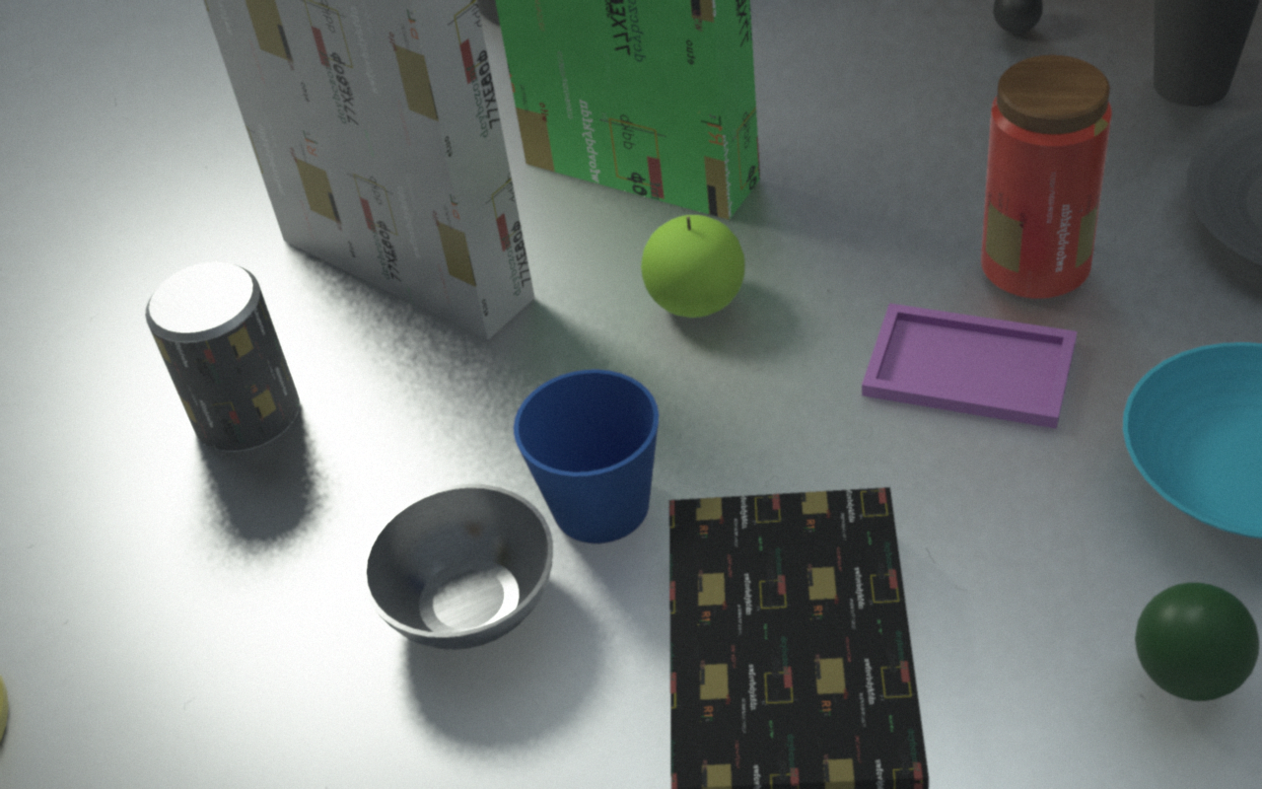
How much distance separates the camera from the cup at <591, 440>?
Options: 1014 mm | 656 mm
1014 mm
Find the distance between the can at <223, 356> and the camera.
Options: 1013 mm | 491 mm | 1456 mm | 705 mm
1013 mm
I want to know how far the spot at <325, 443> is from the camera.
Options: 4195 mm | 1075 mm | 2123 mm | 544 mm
1075 mm
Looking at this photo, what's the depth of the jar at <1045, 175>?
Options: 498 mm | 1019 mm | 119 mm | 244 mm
1019 mm
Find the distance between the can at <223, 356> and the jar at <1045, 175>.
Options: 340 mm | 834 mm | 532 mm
532 mm
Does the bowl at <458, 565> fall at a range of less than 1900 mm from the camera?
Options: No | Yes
Yes
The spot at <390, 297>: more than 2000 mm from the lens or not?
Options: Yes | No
No
